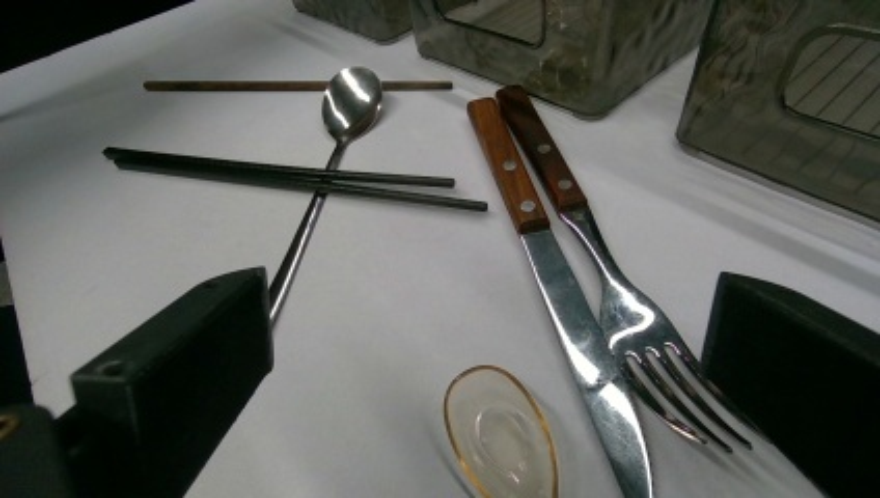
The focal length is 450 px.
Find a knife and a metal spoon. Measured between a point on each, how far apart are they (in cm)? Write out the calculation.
Knife: pixel (602, 389), depth: about 13.6 cm
Metal spoon: pixel (353, 94), depth: about 25.9 cm
Offset in the image plane: about 16.4 cm
Depth offset = 25.9 - 13.6 = 12.3 cm
Total distance = sqrt(offset in the image plane^2 + depth offset^2) = sqrt(16.4^2 + 12.3^2) = 20.5 cm
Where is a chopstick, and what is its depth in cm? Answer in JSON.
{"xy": [254, 173], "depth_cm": 24.1}
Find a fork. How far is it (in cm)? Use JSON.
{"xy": [648, 347], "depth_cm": 14.3}
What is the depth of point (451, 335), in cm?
16.0
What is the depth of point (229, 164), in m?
0.25
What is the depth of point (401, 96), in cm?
27.6
